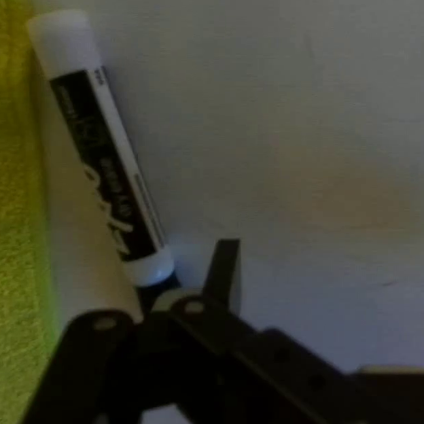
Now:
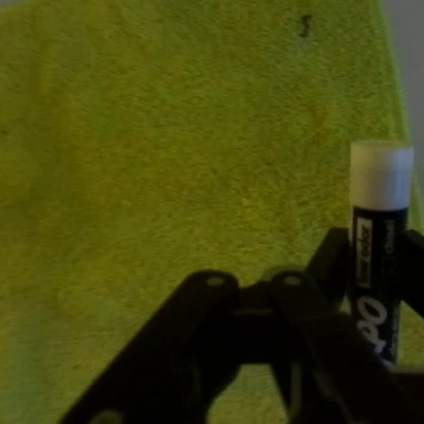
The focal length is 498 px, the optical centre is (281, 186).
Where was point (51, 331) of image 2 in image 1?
out of view
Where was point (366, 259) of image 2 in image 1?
moved
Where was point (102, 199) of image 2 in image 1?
out of view
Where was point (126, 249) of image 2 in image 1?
out of view
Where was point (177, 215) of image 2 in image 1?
out of view
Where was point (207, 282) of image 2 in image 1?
on the gripper
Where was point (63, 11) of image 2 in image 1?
out of view
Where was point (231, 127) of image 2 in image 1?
out of view
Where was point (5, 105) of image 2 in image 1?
out of view
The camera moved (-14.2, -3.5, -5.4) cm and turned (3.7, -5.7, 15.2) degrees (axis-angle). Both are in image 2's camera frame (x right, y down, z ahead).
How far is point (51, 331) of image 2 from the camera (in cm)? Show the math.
Match in image 1: out of view, so can't triangulate
Estimated depth: about 26.3 cm
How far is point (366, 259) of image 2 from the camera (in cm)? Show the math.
Match in image 1: it moved, so can't triangulate
Estimated depth: about 15.3 cm
